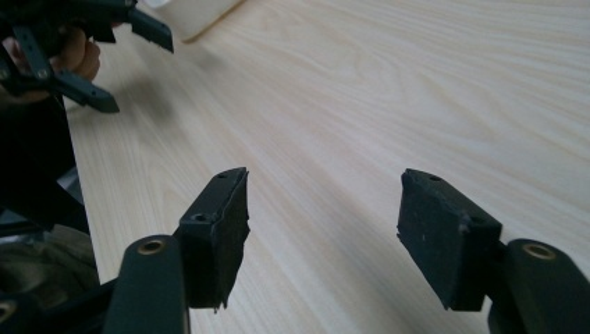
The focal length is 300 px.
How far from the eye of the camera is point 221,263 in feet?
0.243

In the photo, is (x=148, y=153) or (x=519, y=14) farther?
(x=148, y=153)

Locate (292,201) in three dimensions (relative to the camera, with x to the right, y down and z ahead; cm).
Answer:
(-0.1, 2.0, 18.6)

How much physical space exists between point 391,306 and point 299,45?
0.733ft

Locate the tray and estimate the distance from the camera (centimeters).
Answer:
(202, 14), 34.1 centimeters

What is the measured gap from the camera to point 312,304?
150 millimetres

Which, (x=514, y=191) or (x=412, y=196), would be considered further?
(x=514, y=191)

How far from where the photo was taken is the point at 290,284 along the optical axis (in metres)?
0.159

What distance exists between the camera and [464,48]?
0.660 ft

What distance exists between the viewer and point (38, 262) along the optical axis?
0.881 ft

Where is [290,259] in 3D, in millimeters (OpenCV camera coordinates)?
(-2, 50, 166)

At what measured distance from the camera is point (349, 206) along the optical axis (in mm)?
170

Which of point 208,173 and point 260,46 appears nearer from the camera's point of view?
point 208,173

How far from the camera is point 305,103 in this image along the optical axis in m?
0.228

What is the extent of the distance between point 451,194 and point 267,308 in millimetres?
115

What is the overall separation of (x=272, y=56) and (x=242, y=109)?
0.210ft

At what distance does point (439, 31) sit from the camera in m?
0.218

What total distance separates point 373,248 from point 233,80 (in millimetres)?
202
